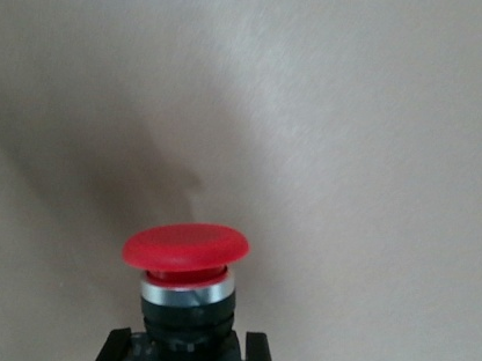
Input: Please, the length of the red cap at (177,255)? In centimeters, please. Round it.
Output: 4 centimeters
